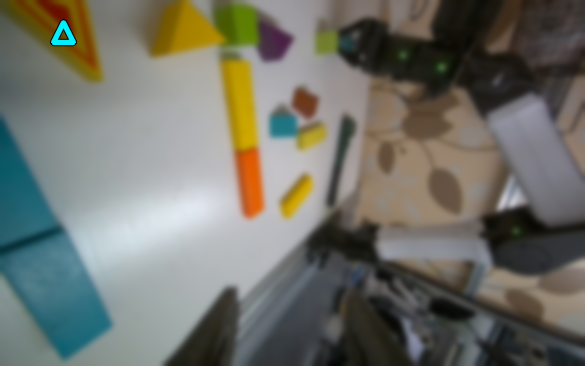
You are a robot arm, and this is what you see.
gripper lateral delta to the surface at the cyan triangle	Left 12.1 centimeters
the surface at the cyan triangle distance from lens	10.8 centimeters
